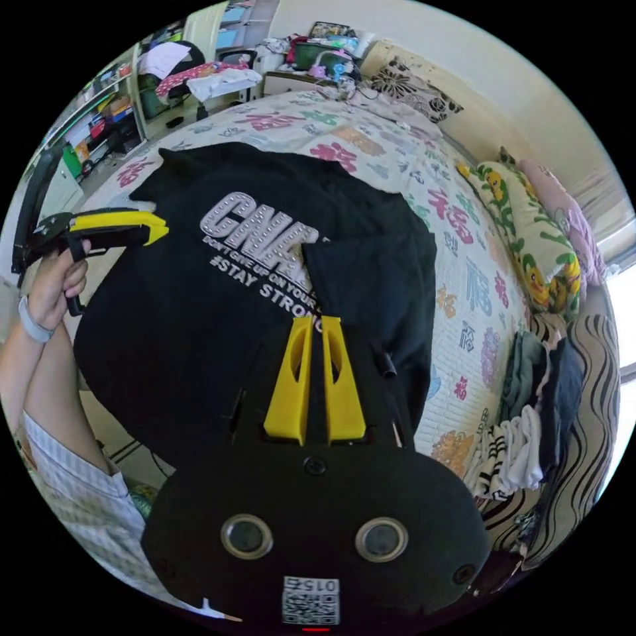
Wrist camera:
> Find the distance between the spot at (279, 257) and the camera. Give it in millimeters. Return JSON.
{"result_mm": 253}
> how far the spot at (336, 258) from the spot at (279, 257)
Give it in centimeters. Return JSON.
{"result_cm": 8.4}
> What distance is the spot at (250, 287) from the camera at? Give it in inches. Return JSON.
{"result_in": 9.2}
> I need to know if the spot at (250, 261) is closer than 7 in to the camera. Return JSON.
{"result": false}
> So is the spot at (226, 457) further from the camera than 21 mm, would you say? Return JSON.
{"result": true}
